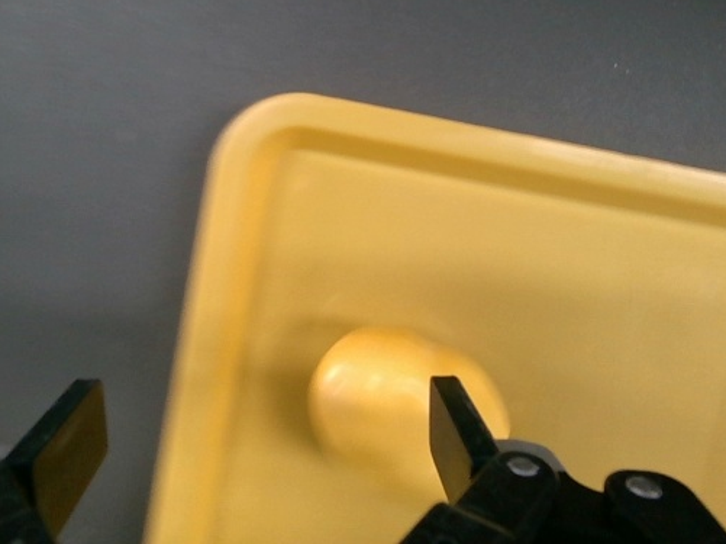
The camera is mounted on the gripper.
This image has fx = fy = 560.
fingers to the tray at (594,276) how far 193 millimetres
